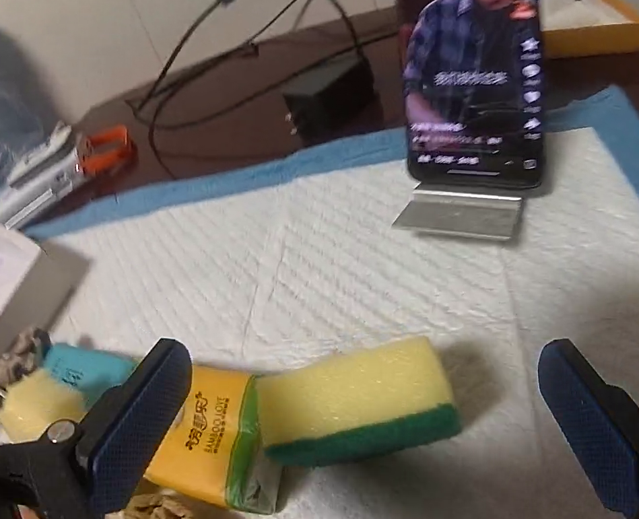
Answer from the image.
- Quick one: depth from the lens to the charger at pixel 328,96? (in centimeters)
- Roughly 28.6cm.
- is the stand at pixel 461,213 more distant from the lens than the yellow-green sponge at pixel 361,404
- yes
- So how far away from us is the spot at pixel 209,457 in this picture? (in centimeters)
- Around 13.3cm.
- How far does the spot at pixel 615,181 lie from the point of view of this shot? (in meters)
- Looks like 0.179m.
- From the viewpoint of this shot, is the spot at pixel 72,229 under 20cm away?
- no
